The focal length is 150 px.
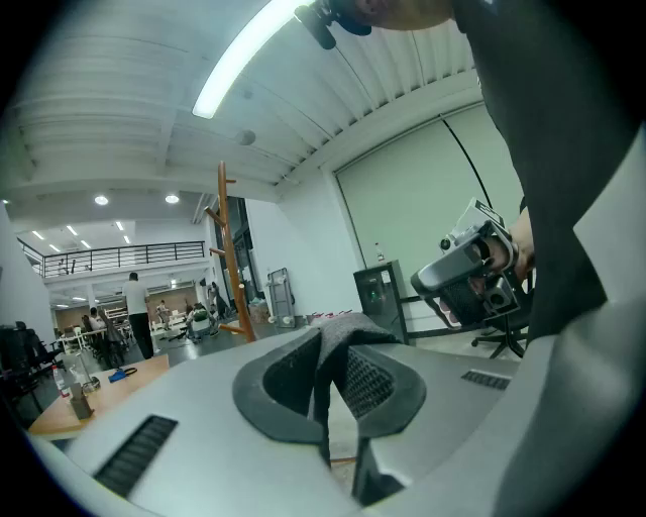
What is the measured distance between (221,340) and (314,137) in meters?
3.994

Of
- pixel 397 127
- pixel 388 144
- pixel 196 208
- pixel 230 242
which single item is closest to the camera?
pixel 230 242

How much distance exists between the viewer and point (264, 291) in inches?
120.08

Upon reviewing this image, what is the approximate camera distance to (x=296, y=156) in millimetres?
2116

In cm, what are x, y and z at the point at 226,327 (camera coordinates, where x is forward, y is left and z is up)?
(43.8, 32.7, -24.2)

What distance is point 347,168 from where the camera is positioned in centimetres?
218.5

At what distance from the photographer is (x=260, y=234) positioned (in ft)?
10.324

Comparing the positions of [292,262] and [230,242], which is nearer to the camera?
[230,242]

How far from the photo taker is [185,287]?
17.424ft

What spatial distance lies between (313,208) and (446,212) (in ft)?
6.158

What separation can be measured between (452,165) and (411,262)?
4.513 ft

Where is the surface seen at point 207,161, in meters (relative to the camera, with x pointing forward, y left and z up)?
(1.526, 1.528, 1.263)

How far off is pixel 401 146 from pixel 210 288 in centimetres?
677.9

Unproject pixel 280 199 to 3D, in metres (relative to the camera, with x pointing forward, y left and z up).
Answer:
(2.781, 0.831, 1.104)

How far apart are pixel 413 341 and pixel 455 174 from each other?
7.063 ft

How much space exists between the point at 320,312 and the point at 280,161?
250.3 cm

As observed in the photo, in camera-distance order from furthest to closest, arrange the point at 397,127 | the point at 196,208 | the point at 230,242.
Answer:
the point at 196,208
the point at 397,127
the point at 230,242

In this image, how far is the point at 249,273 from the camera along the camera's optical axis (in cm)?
393.9

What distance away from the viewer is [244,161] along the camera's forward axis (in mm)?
1840

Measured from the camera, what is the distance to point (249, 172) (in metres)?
2.105

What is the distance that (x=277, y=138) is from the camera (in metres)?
1.666

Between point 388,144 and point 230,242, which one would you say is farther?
point 388,144
